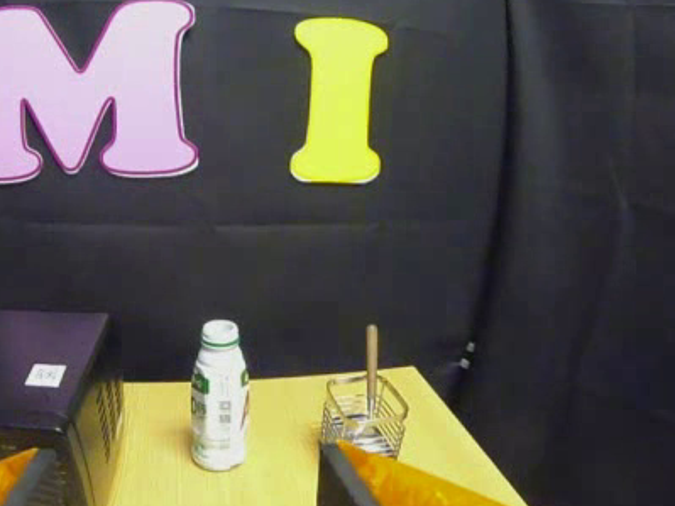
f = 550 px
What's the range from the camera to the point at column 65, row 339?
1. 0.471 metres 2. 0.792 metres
1. 0.471 metres
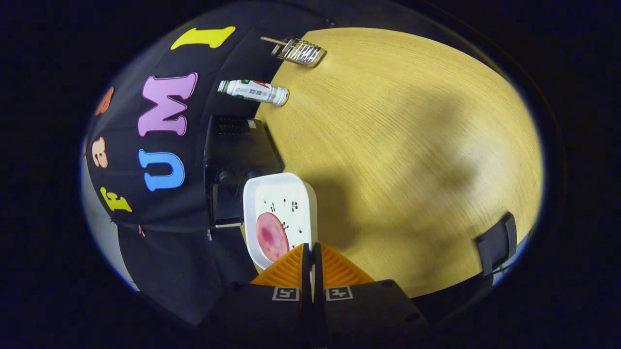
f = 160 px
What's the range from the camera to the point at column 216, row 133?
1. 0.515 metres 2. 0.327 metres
2. 0.327 metres
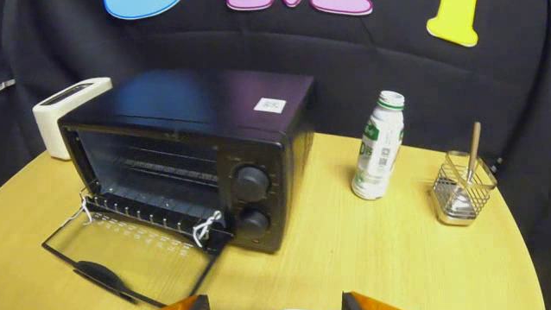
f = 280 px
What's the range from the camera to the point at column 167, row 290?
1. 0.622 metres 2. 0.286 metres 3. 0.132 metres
2. 0.286 metres
